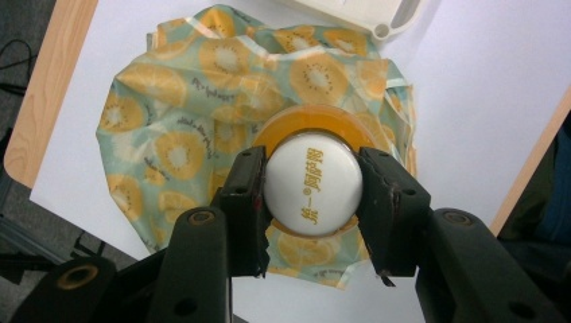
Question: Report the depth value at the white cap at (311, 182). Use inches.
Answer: 3.7 inches.

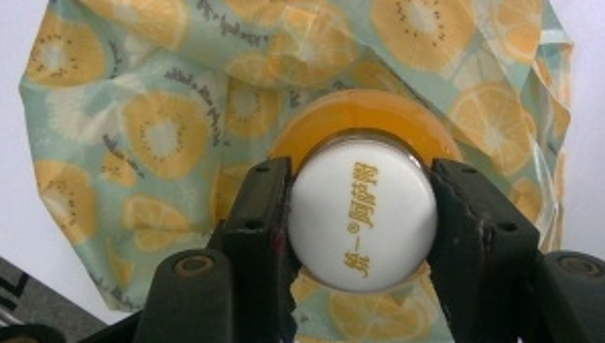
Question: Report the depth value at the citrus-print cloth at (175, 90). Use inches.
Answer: 8.9 inches.

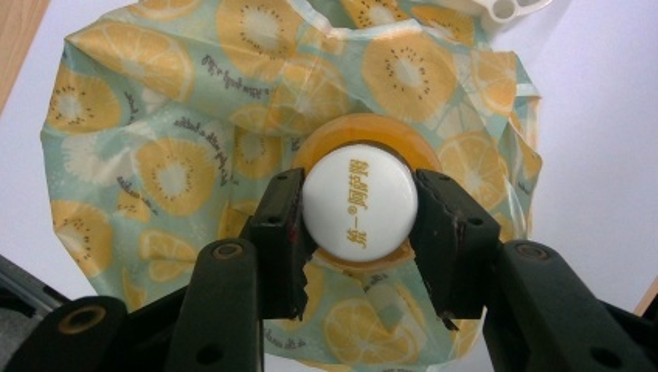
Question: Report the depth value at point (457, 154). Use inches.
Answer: 7.0 inches.

